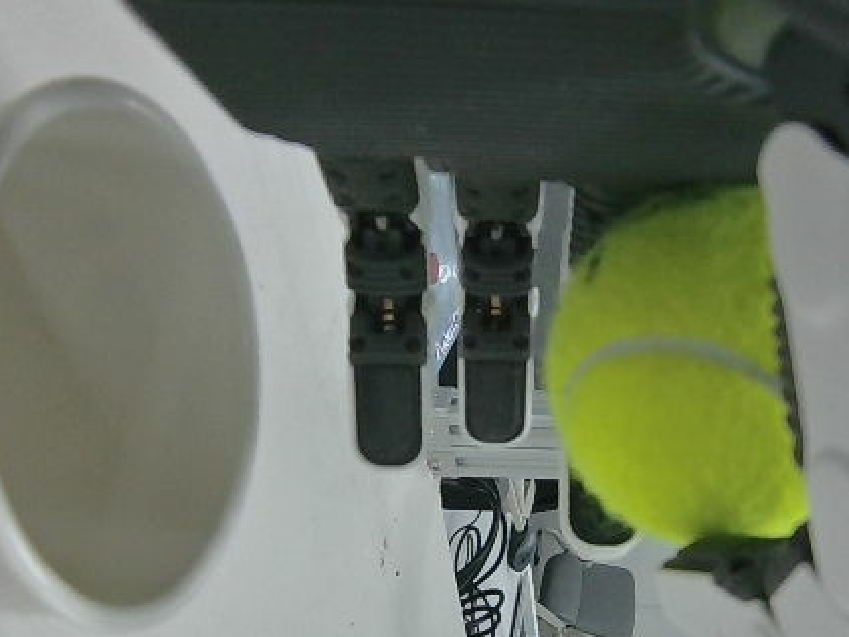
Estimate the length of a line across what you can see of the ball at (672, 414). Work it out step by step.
Physical size ≈ 4.5 cm
Endpoints: (642, 204), (691, 546)
Size in the image = √((691 - 642)² + (546 - 204)²) = 345 px
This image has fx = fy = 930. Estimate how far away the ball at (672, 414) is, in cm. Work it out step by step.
Depth = focal length · physical size / size in the image = 930 · 4.5 / 345 = 12.1 cm
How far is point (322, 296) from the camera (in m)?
0.489
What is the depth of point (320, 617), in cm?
49.8
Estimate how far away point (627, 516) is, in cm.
12.8
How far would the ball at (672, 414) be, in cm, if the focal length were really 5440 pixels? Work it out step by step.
Depth = focal length · physical size / size in the image = 5440 · 4.5 / 345 = 71.0 cm
